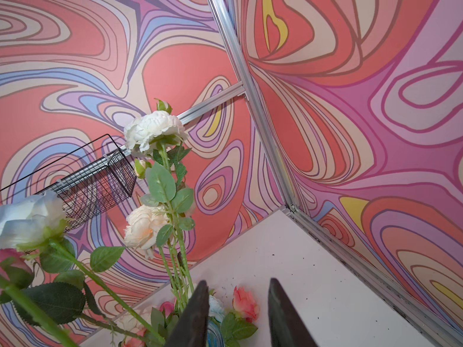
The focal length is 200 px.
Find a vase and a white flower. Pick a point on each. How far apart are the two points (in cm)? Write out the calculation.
Vase: pixel (211, 341), depth: about 27.2 cm
White flower: pixel (20, 220), depth: about 22.5 cm
Gap across the image: about 26.9 cm
Depth gap = 27.2 - 22.5 = 4.7 cm
Distance = sqrt(gap across the image^2 + depth gap^2) = sqrt(26.9^2 + 4.7^2) = 27.3 cm
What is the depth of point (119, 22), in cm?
52.4
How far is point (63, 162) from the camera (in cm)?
57.3
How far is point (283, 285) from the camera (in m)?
0.52
